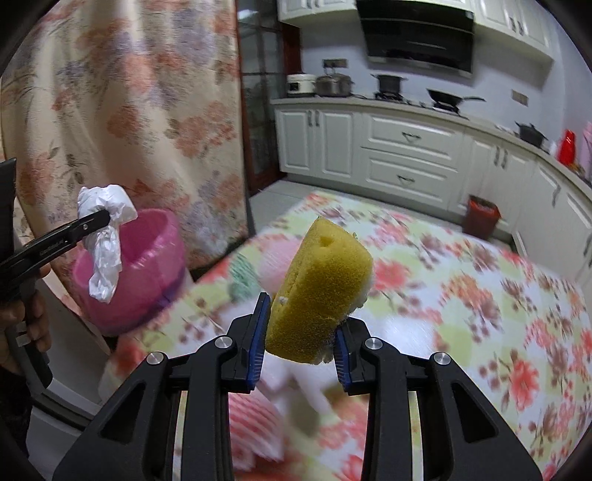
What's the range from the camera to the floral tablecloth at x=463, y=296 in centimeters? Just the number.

27.8

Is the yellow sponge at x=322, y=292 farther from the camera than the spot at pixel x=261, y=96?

no

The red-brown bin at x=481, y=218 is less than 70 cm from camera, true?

no

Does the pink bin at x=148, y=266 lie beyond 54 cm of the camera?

no

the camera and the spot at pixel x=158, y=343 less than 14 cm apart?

no

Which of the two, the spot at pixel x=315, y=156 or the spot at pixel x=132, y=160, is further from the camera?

spot at pixel x=315, y=156

